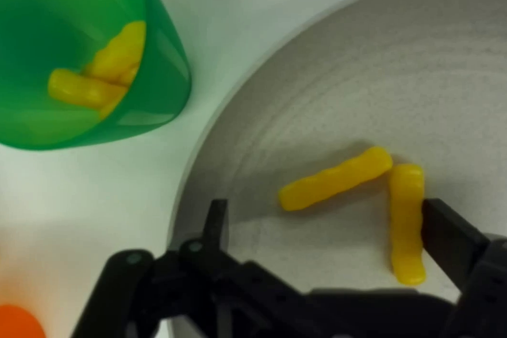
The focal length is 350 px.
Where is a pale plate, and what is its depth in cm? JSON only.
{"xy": [472, 113], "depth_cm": 16.0}
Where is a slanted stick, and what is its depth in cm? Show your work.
Position in the image: (336, 179)
Endpoints: (280, 203), (390, 155)
Size in the image = sqrt((390 - 280)**2 + (203 - 155)**2) = 120 px
Actual size ~ 5.5 cm
Depth = focal length * actual size / size in the image = 350 * 5.5 / 120 = 16.0 cm
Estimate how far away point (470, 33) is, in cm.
15.4
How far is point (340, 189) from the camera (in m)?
0.163
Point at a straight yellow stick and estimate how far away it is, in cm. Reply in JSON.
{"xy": [407, 223], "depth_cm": 15.9}
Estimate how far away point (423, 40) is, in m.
0.157
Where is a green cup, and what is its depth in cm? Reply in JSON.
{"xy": [160, 83], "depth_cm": 12.8}
